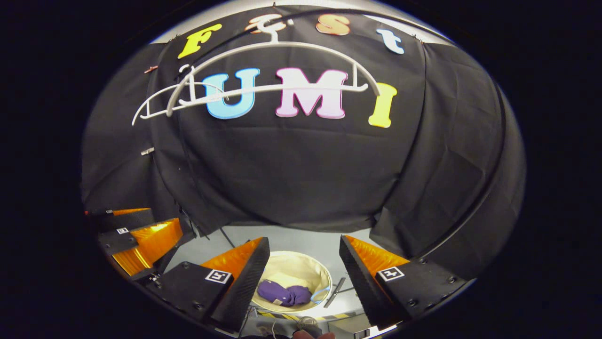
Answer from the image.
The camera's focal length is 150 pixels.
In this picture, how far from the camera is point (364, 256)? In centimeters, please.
About 9.3 cm from the camera.
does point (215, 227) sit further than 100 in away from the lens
nope
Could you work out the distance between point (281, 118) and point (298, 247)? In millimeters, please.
Somewhere around 954 mm.
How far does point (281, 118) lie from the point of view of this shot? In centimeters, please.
Roughly 68.3 cm.
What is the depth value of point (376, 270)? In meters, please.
Somewhere near 0.070 m.
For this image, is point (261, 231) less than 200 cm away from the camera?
yep
